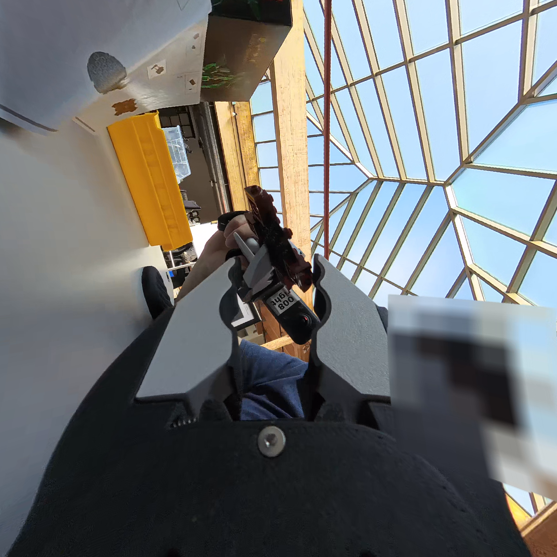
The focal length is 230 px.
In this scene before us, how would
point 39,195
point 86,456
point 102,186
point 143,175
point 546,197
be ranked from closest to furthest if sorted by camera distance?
point 86,456 < point 39,195 < point 102,186 < point 143,175 < point 546,197

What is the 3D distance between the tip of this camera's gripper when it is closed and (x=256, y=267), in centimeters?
5.4

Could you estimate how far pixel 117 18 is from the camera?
0.16m

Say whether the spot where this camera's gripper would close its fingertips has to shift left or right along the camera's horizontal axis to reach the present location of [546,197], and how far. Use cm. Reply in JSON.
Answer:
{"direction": "right", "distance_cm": 361.4}

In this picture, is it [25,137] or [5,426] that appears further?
[25,137]

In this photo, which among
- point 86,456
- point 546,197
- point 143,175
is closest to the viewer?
point 86,456

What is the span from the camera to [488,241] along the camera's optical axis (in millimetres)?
4153

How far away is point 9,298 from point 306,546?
166mm

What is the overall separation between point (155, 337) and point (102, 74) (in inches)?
8.49

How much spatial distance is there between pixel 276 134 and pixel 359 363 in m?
5.04

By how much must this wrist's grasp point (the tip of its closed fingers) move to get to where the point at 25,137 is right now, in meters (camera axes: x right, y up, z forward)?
(-0.187, 0.090, 0.021)

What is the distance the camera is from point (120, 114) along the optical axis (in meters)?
0.35

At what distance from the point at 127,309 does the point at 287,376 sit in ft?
1.03

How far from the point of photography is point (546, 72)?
112.02 inches

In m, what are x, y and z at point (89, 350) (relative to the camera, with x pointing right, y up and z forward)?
(-0.144, -0.055, 0.179)

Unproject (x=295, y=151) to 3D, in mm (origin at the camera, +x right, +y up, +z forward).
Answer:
(333, 2458, 4515)

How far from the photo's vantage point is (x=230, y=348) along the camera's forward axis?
2.99 inches

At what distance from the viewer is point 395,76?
441.3 cm

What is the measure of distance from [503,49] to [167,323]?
522.3 centimetres

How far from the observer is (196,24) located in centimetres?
23.1

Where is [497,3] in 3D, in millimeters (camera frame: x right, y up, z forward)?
(2681, 3371, 2866)

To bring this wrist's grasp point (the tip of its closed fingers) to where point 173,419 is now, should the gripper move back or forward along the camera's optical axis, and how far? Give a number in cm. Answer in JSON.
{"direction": "back", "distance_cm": 9.4}

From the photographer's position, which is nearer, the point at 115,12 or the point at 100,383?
the point at 100,383

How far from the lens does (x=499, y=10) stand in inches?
113.59

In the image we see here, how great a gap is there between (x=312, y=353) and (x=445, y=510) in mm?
41

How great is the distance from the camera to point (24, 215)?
14.8 centimetres

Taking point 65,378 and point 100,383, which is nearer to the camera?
point 100,383
